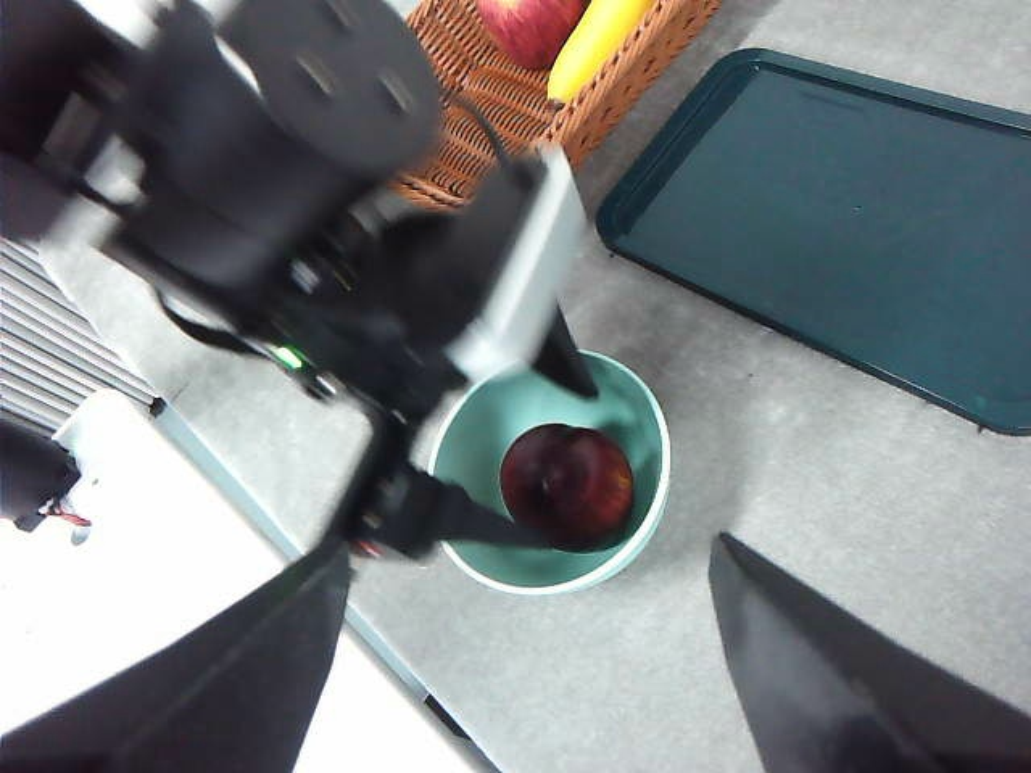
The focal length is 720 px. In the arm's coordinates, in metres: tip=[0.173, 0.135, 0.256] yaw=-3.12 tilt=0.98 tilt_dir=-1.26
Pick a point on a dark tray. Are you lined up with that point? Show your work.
Dark tray: pixel (849, 208)
Spot straight below the gripper: (746, 724)
Error right in the image: about 0.093 m
Error up in the image: about 0.246 m
Image right, in the arm's axes = (cos(yaw), sin(yaw)) = (cos(-3.12), sin(-3.12)) = (-1.000, -0.022)
Image up, in the arm's axes = (-sin(yaw), cos(yaw)) = (0.022, -1.000)
Move = error right * image right + error up * image up = 0.093 * (-1.000, -0.022) + 0.246 * (0.022, -1.000) = (-0.088, -0.248) m
New position = tip + move = (0.173, 0.135) + (-0.088, -0.248) = (0.085, -0.113) m
Distance to move = sqrt((-0.088)^2 + (-0.248)^2) = 0.263 m
Lined up (within 0.02 m)? 0.263 >= 0.02, so no
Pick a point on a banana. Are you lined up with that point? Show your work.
Banana: pixel (596, 47)
Spot straight below the gripper: (746, 724)
Error right in the image: about -0.023 m
Error up in the image: about 0.374 m
Image right, in the arm's axes = (cos(yaw), sin(yaw)) = (cos(-3.12), sin(-3.12)) = (-1.000, -0.022)
Image up, in the arm's axes = (-sin(yaw), cos(yaw)) = (0.022, -1.000)
Move = error right * image right + error up * image up = -0.023 * (-1.000, -0.022) + 0.374 * (0.022, -1.000) = (0.031, -0.373) m
New position = tip + move = (0.173, 0.135) + (0.031, -0.373) = (0.204, -0.238) m
Distance to move = sqrt(0.031^2 + (-0.373)^2) = 0.374 m
Lined up (within 0.02 m)? 0.374 >= 0.02, so no
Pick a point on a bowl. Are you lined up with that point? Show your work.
Bowl: pixel (506, 403)
Spot straight below the gripper: (746, 724)
Error right in the image: about -0.090 m
Error up in the image: about 0.147 m
Image right, in the arm's axes = (cos(yaw), sin(yaw)) = (cos(-3.12), sin(-3.12)) = (-1.000, -0.022)
Image up, in the arm's axes = (-sin(yaw), cos(yaw)) = (0.022, -1.000)
Move = error right * image right + error up * image up = -0.090 * (-1.000, -0.022) + 0.147 * (0.022, -1.000) = (0.093, -0.145) m
New position = tip + move = (0.173, 0.135) + (0.093, -0.145) = (0.266, -0.010) m
Distance to move = sqrt(0.093^2 + (-0.145)^2) = 0.172 m
Lined up (within 0.02 m)? 0.172 >= 0.02, so no
